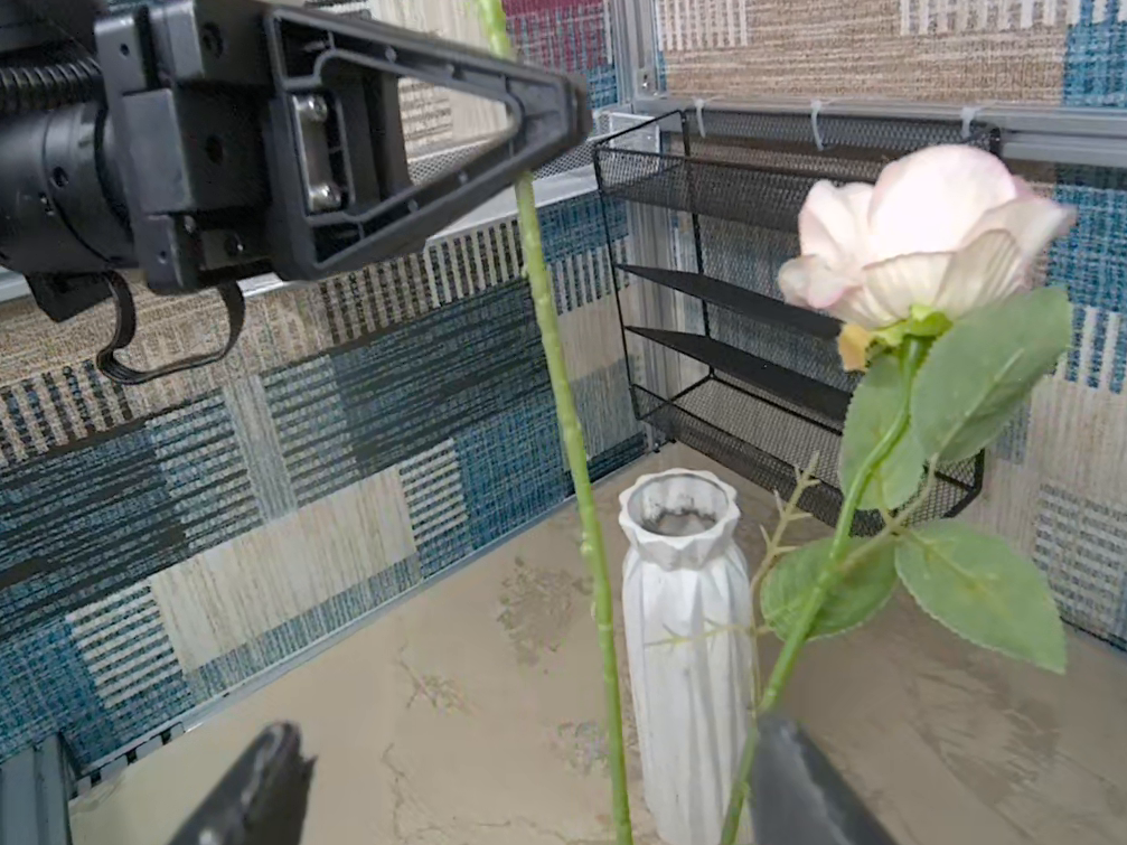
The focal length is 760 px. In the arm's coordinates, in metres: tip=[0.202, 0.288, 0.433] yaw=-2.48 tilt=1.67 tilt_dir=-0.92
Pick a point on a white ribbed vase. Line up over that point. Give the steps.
White ribbed vase: pixel (688, 646)
Going straight down, the gripper lands: below the picture
Error right in the picture ≈ 0.064 m
Error up in the picture ≈ 0.272 m
Picture right, in the arm's axes = (cos(yaw), sin(yaw)) = (cos(-2.48), sin(-2.48)) = (-0.789, -0.614)
Picture up, in the arm's axes = (-sin(yaw), cos(yaw)) = (0.614, -0.789)
Move = error right × picture right + error up × picture up = 0.064 × (-0.789, -0.614) + 0.272 × (0.614, -0.789) = (0.117, -0.254) m
Goal = tip + move = (0.202, 0.288) + (0.117, -0.254) = (0.319, 0.034) m
Distance to move = √(0.117² + (-0.254)²) = 0.280 m
Already lined up (within 0.02 m)? 0.280 ≥ 0.02, so no
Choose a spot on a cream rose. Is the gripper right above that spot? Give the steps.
Cream rose: pixel (921, 237)
Going straight down, the gripper lands: below the picture
Error right in the picture ≈ 0.131 m
Error up in the picture ≈ 0.169 m
Picture right, in the arm's axes = (cos(yaw), sin(yaw)) = (cos(-2.48), sin(-2.48)) = (-0.789, -0.614)
Picture up, in the arm's axes = (-sin(yaw), cos(yaw)) = (0.614, -0.789)
Move = error right × picture right + error up × picture up = 0.131 × (-0.789, -0.614) + 0.169 × (0.614, -0.789) = (0.000, -0.214) m
Goal = tip + move = (0.202, 0.288) + (0.000, -0.214) = (0.202, 0.074) m
Distance to move = √(0.000² + (-0.214)²) = 0.214 m
Lined up (within 0.02 m)? 0.214 ≥ 0.02, so no
